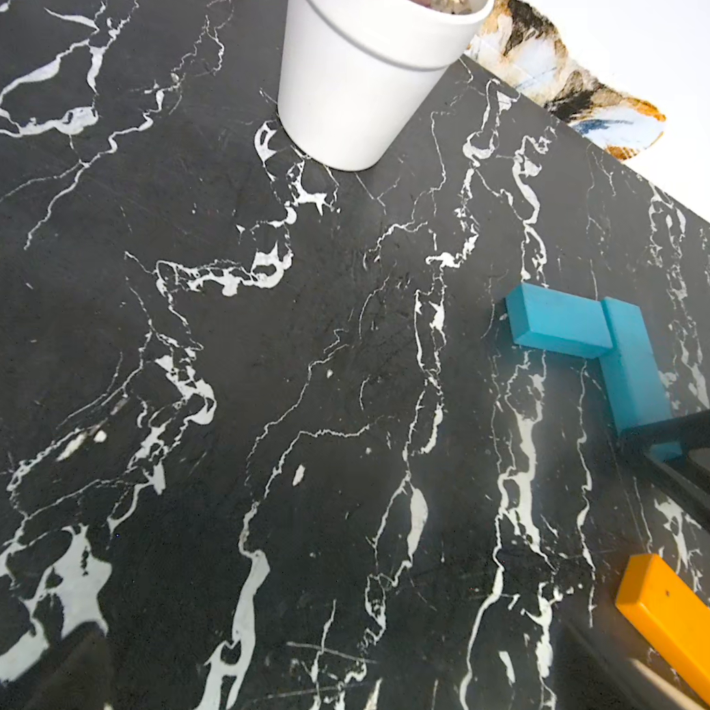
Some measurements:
L/R offset to the teal block at 558,322 from the tips? A rough figure will do.
Roughly 12 cm to the right for the teal block at 558,322.
how do i move the hand so it points straight at the white pot at 371,49, left/right and up/down
A rough figure will do.
Slide 2 cm to the right and 12 cm up.
Tell me how far into the scene the teal block at 558,322 sits, measured from the camera. A rough figure will do.
Its depth is about 25 cm.
